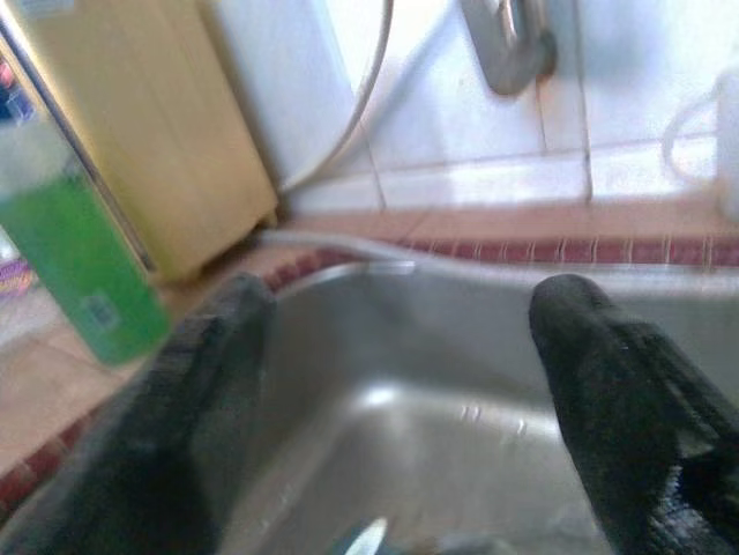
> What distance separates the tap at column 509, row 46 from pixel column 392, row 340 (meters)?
0.244 m.
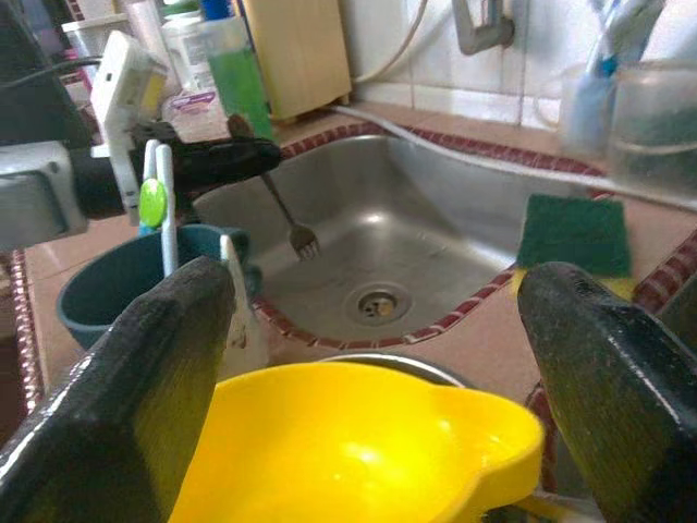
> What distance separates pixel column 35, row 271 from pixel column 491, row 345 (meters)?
0.450 m.
